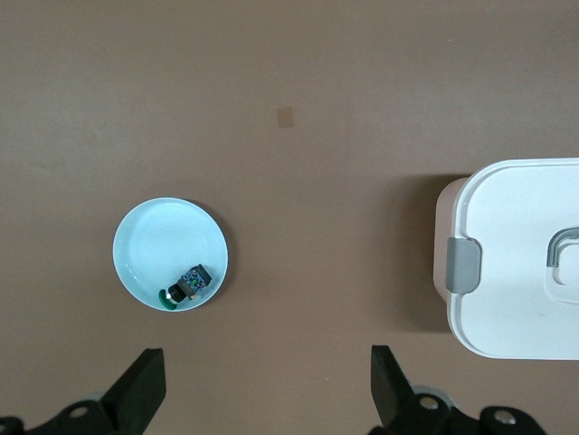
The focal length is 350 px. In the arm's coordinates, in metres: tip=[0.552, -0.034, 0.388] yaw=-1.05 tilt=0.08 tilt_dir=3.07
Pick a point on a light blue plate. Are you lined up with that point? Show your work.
Light blue plate: at (167, 236)
Where the gripper would land: (297, 221)
Gap right in the picture ≈ -0.209 m
Gap up in the picture ≈ -0.019 m
Picture right, in the arm's axes = (cos(yaw), sin(yaw)) = (cos(-1.05), sin(-1.05)) = (0.498, -0.867)
Picture up, in the arm's axes = (-sin(yaw), cos(yaw)) = (0.867, 0.498)
Move = gap right × picture right + gap up × picture up = -0.209 × (0.498, -0.867) + (-0.019) × (0.867, 0.498) = (-0.121, 0.172) m
Target = tip + move = (0.552, -0.034) + (-0.121, 0.172) = (0.431, 0.138) m
Length of the move = √((-0.121)² + 0.172²) = 0.210 m
Lined up (within 0.02 m)? 0.210 ≥ 0.02, so no
